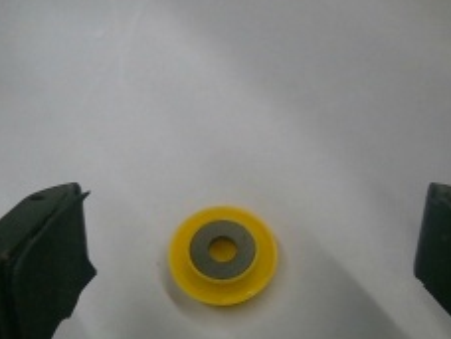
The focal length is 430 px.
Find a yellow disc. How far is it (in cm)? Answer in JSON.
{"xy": [230, 290], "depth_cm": 11.1}
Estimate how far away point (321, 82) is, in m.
0.16
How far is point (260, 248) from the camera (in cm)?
11.6
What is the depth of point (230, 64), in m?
0.17
